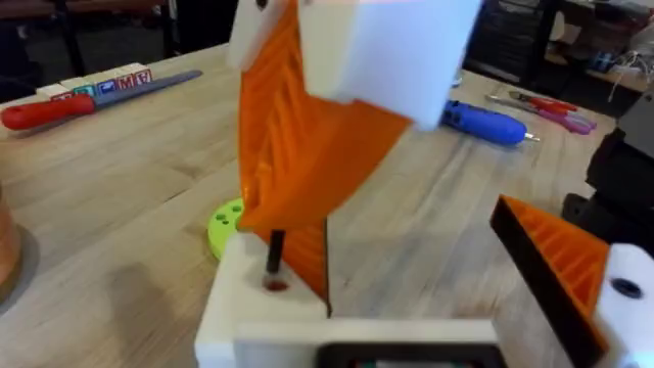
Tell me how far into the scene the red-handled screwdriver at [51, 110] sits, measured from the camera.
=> Close to 47.7cm.
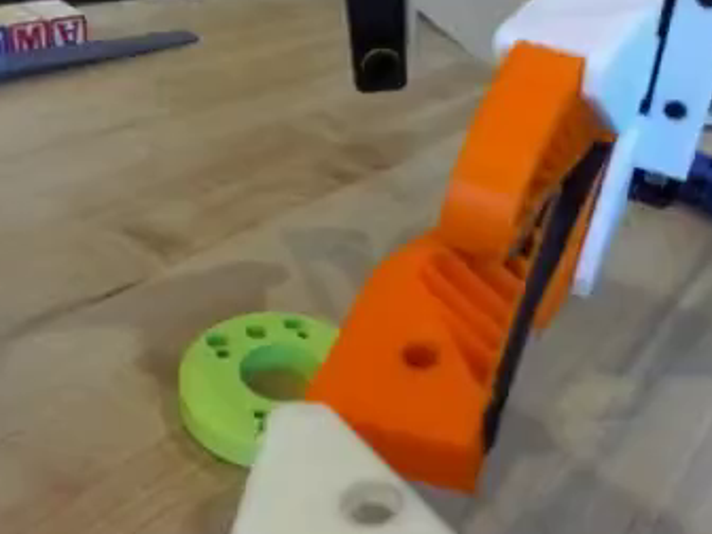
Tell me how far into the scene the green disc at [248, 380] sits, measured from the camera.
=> Close to 37.3cm.
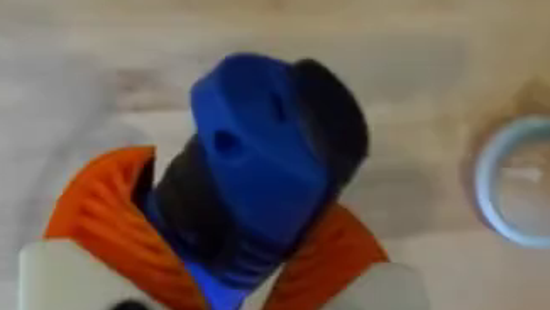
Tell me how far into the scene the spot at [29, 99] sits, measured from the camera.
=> Close to 35.9cm.
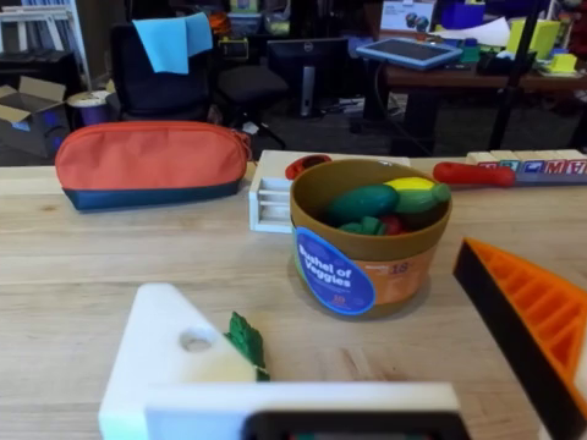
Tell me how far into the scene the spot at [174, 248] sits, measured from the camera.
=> Close to 48.3cm.
